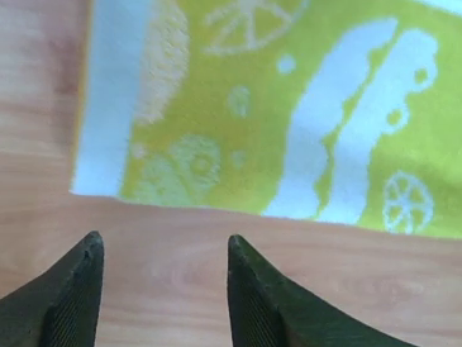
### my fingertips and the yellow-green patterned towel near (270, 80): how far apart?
The yellow-green patterned towel near (270, 80) is 9.7 cm away.

